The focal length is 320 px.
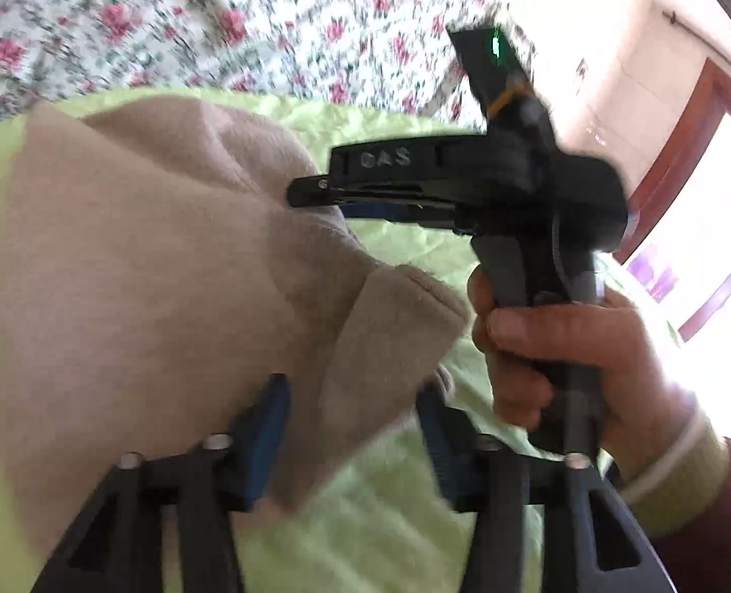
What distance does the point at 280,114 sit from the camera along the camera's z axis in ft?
1.072

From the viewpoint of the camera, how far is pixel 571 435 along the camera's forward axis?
0.113m

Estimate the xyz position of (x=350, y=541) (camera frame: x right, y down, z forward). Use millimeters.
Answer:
(-6, 121, 122)

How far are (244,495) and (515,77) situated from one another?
0.189 metres

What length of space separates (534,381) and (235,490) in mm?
125

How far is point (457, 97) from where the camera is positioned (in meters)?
0.525

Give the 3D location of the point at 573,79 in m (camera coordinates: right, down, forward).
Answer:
(0.878, -0.899, 0.865)

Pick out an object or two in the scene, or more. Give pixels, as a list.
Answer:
- beige garment [154,274]

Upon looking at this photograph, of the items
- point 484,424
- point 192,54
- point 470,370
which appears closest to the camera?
point 484,424

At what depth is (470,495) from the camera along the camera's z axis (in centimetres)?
6.5

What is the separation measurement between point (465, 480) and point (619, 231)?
4.33 inches

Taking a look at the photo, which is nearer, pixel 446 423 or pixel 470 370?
pixel 446 423

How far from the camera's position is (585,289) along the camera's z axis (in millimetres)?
117

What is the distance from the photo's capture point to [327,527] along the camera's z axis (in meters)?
0.124

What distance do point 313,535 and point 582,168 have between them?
0.661 ft

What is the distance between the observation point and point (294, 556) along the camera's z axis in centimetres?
10.7

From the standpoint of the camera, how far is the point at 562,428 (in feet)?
0.386

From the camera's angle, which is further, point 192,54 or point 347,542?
point 192,54
